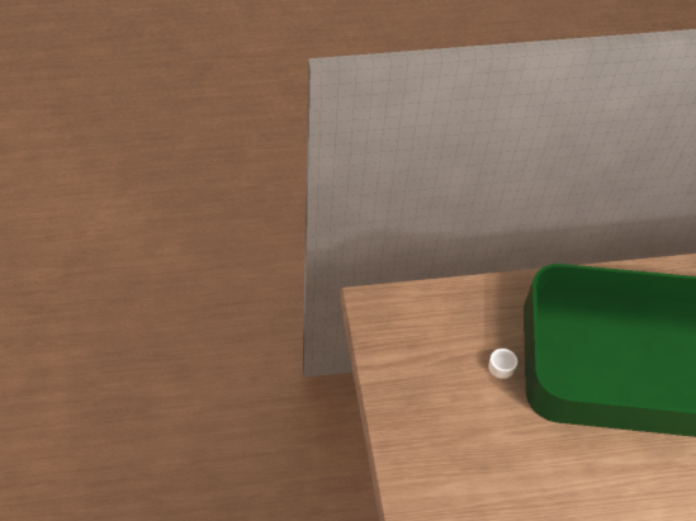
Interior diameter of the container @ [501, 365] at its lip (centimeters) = 2.5
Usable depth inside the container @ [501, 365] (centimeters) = 1.3
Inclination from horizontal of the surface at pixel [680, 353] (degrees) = 0
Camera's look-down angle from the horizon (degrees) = 53
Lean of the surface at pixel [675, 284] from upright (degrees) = 0
